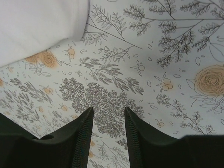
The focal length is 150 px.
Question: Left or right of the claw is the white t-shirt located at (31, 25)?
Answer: Left.

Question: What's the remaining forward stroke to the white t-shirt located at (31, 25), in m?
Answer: 0.139 metres.

